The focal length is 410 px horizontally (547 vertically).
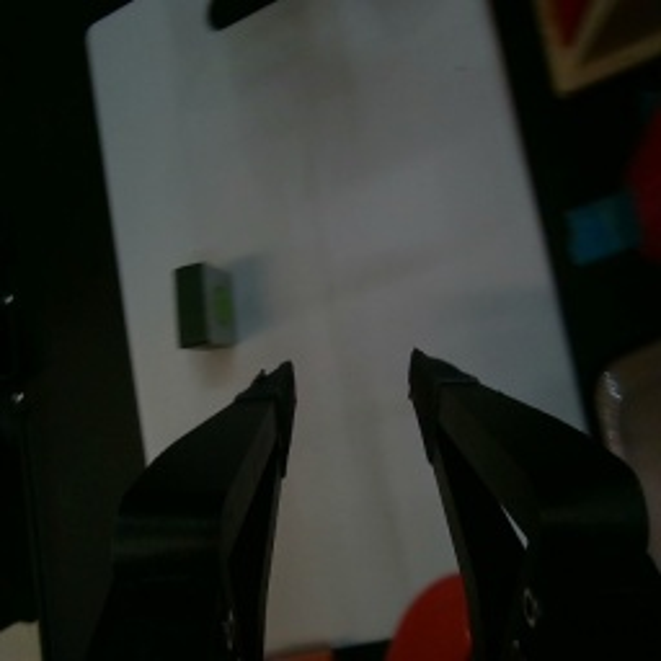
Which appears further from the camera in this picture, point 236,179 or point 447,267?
point 236,179

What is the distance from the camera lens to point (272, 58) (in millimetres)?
273

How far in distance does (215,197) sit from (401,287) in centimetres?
13.6

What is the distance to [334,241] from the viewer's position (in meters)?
0.257

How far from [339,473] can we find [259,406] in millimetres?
151

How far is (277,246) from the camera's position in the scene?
0.265 m

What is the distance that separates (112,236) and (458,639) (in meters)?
0.304

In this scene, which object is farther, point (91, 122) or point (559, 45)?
point (91, 122)

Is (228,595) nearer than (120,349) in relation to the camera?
Yes

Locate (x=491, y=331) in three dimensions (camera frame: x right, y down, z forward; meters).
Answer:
(0.092, 0.000, 0.233)

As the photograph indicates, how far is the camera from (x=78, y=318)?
0.298 meters

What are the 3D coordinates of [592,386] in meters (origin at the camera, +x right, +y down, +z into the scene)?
(0.143, 0.023, 0.220)

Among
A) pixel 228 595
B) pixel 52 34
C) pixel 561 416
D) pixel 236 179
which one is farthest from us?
pixel 52 34

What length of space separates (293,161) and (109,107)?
0.152 m

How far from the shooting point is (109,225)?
0.971 feet

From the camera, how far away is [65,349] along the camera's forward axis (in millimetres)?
300

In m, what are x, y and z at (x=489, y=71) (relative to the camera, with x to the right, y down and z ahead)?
(0.094, -0.117, 0.241)

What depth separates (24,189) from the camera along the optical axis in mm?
316

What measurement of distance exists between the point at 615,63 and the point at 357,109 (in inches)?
5.71

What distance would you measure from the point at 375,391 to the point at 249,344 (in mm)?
86

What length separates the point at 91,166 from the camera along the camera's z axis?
0.302 metres

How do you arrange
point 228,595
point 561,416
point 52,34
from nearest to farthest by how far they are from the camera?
1. point 228,595
2. point 561,416
3. point 52,34

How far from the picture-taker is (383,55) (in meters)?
0.256
